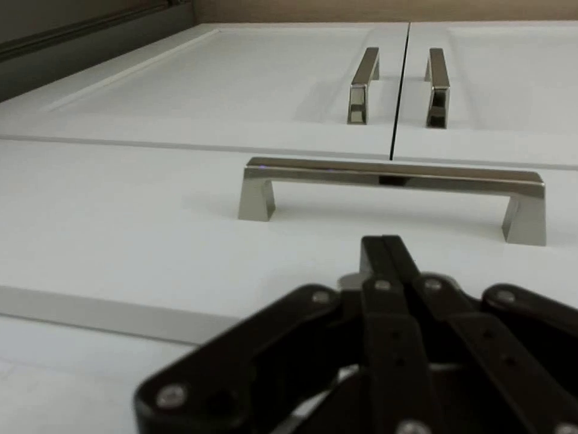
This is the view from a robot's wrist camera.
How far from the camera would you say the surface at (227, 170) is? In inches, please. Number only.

12.4

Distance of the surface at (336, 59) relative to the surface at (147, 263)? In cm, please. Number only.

47.2

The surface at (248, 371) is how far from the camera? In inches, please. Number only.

3.7

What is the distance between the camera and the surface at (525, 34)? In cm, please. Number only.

69.1

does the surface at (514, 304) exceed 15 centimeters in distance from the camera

No

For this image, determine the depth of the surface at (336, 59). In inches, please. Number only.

24.0

